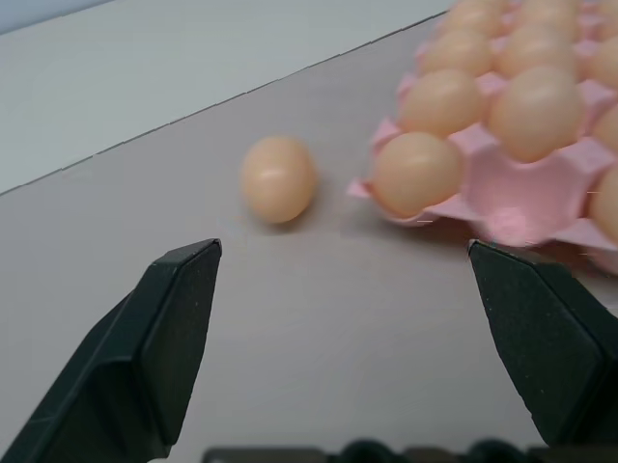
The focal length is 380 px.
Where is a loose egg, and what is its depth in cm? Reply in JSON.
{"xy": [278, 178], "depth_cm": 17.3}
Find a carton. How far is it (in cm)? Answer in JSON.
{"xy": [513, 204], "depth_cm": 16.2}
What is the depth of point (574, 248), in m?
0.160
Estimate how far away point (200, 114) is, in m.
0.274
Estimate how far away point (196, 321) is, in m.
0.082
